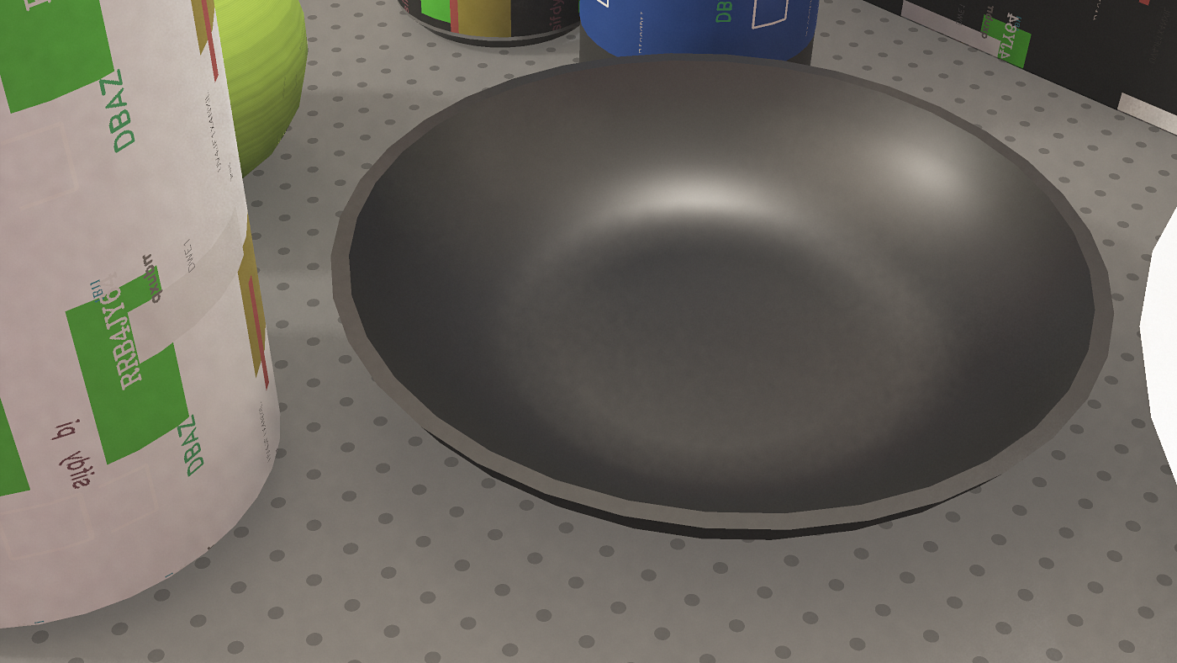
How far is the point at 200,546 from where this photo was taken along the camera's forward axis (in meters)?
0.216

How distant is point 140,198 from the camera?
0.587ft

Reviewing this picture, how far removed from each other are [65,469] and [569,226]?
0.391ft

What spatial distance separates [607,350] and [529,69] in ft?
0.352

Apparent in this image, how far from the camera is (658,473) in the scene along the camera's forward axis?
235mm

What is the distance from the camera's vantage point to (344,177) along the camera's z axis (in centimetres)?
30.6

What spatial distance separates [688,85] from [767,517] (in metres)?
0.123

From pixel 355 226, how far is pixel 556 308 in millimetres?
42

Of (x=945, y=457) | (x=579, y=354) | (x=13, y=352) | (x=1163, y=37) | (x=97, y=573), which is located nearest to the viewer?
(x=13, y=352)

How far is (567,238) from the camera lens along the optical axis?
28.2 cm

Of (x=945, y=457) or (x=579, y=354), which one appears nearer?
(x=945, y=457)

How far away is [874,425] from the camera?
24.5 cm

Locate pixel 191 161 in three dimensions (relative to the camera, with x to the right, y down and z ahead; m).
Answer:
(-0.051, -0.022, 0.186)

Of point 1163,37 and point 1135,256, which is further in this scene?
point 1163,37

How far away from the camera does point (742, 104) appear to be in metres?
0.294

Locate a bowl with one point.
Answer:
(721, 294)

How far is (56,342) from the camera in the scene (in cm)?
18.0

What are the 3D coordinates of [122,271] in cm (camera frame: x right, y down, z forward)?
(-5.8, -0.8, 18.1)
